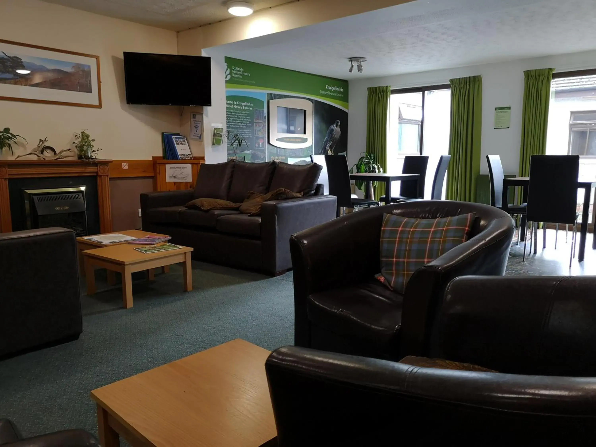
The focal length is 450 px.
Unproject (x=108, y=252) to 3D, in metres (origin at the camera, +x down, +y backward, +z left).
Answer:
(0.20, -3.15, 1.33)

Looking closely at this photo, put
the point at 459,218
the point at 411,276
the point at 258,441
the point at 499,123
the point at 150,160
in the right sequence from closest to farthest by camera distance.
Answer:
1. the point at 258,441
2. the point at 411,276
3. the point at 459,218
4. the point at 150,160
5. the point at 499,123

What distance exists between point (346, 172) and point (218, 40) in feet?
7.12

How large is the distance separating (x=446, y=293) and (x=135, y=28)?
539 cm

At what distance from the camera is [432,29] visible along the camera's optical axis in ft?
16.7

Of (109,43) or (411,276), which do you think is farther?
(109,43)

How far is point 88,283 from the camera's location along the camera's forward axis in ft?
10.9

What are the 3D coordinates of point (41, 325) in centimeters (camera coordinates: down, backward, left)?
(52, -229, 131)

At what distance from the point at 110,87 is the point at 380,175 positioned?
329 cm

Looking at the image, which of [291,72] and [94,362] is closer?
[94,362]

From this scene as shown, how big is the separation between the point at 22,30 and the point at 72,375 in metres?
3.93

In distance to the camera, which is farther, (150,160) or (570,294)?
(150,160)

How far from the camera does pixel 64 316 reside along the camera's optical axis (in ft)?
7.80

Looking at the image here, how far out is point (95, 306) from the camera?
3.07 metres

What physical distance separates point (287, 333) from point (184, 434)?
4.85ft

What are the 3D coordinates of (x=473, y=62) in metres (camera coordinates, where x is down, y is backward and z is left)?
(-2.46, -6.88, -2.69)

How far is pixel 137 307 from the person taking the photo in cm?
305

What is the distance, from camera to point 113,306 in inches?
121

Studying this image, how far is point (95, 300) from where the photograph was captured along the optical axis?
10.5 feet

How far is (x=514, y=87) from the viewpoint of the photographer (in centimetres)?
669

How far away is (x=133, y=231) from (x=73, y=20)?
260cm

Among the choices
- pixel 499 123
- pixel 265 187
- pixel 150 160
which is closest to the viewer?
pixel 265 187

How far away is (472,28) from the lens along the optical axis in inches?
199
